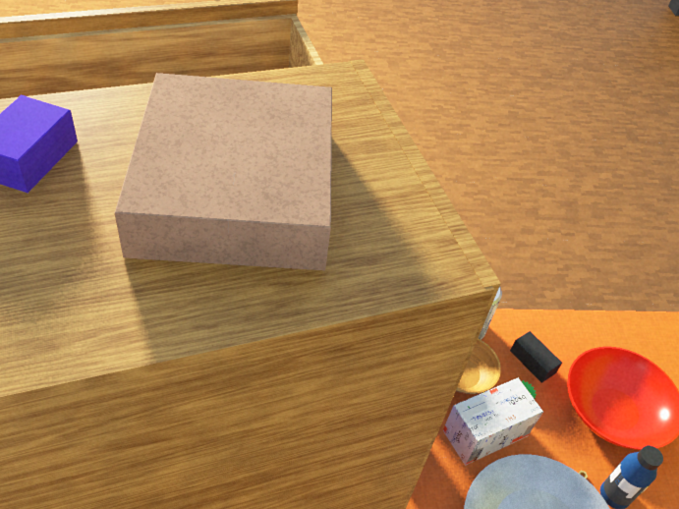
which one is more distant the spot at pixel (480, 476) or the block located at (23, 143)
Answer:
spot at pixel (480, 476)
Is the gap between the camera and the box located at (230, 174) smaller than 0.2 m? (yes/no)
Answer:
No
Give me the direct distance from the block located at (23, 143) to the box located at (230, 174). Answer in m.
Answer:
0.161
